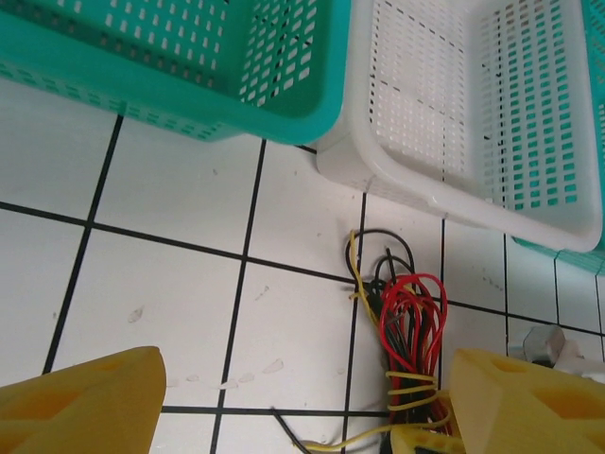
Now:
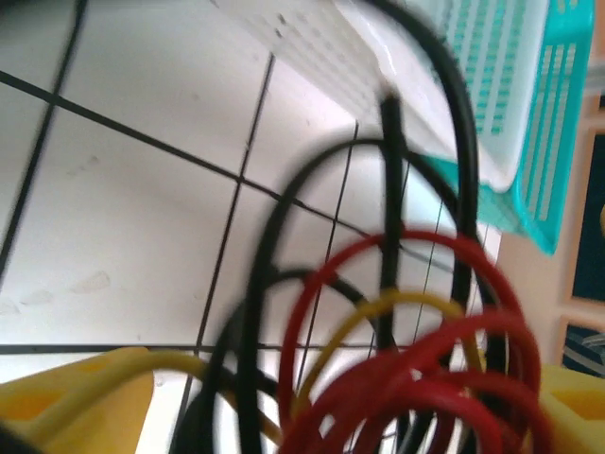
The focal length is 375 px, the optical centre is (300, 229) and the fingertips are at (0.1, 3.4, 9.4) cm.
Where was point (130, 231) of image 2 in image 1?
[291, 330]
